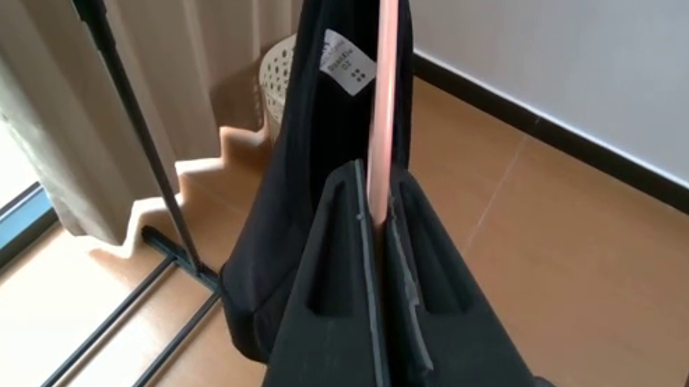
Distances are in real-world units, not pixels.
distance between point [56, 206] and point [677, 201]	167.7 cm
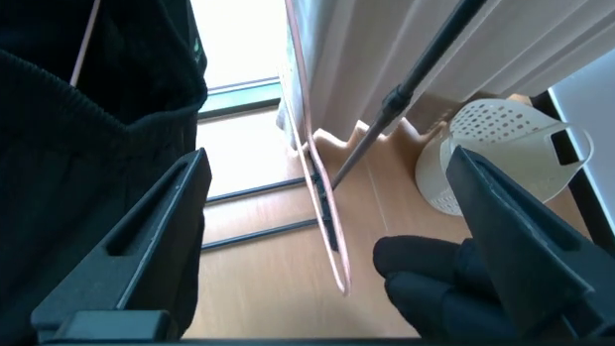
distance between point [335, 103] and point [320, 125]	17.7 cm
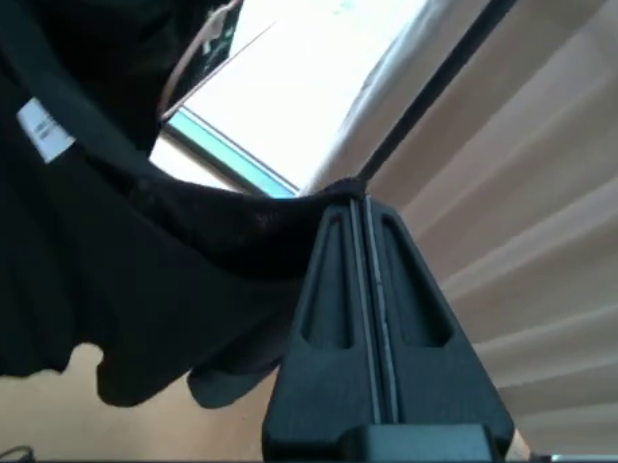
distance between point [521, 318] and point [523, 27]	63.5 cm
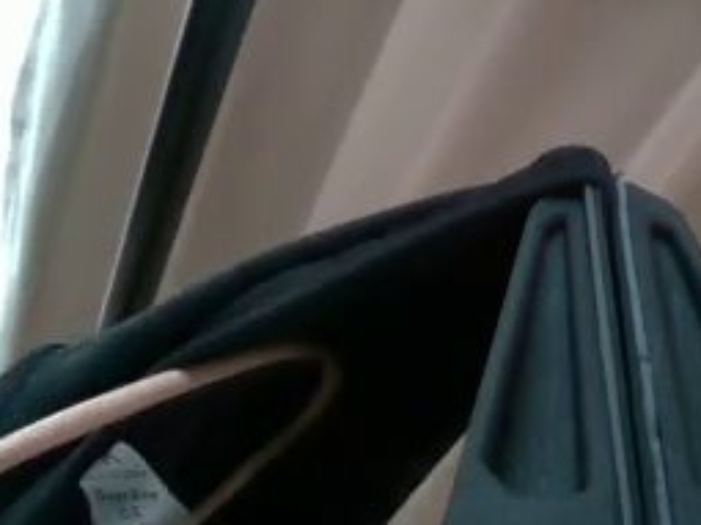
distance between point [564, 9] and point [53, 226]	36.0 cm
